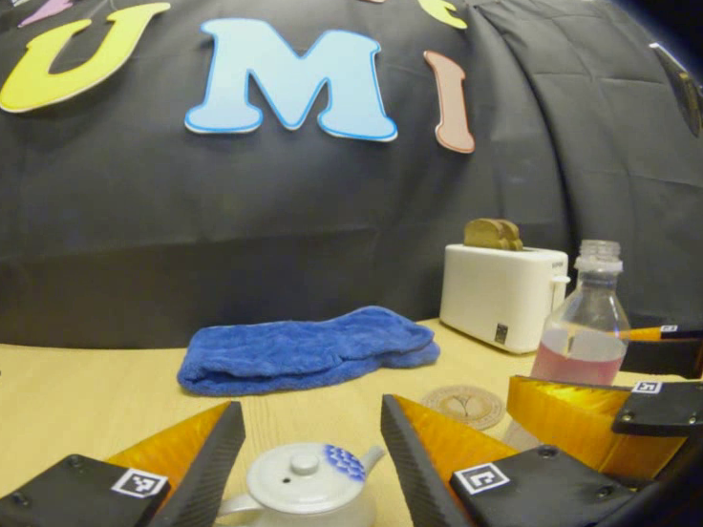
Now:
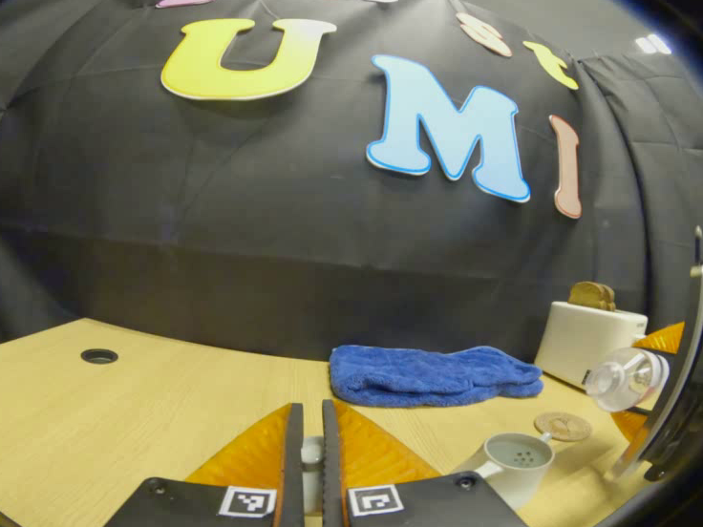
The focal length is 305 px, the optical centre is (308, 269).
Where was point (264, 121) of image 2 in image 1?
[84, 117]
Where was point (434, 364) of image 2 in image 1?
[298, 337]
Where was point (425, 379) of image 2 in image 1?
[275, 359]
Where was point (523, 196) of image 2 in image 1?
[389, 134]
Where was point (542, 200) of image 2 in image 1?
[419, 138]
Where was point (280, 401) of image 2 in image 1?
[126, 399]
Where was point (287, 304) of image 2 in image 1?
[133, 295]
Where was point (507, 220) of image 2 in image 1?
[373, 163]
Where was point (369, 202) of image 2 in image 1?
[194, 172]
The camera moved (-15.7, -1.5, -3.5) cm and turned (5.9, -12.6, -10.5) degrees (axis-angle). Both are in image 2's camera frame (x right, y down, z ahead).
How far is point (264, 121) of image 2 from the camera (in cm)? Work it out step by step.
In image 1: (84, 117)
Lens distortion: too large to triangulate
Estimated depth: about 49.3 cm
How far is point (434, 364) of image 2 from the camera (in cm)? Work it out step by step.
In image 1: (298, 337)
Lens distortion: too large to triangulate
Estimated depth: about 47.1 cm
